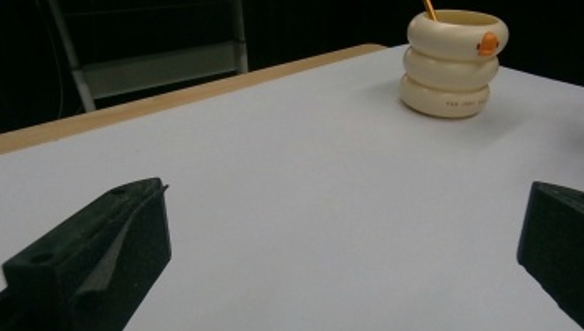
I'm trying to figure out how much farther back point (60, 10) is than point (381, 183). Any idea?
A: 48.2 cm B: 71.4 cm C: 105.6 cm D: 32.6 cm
C
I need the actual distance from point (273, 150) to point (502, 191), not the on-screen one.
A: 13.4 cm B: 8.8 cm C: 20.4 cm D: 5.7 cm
C
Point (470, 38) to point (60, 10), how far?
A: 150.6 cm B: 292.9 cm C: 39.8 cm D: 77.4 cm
A
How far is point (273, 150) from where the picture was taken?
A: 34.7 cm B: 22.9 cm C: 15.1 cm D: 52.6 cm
A
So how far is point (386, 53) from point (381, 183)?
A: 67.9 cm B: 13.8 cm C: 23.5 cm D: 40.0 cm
D
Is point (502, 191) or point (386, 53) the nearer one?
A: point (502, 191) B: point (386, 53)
A
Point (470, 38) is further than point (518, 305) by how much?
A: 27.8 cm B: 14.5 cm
B
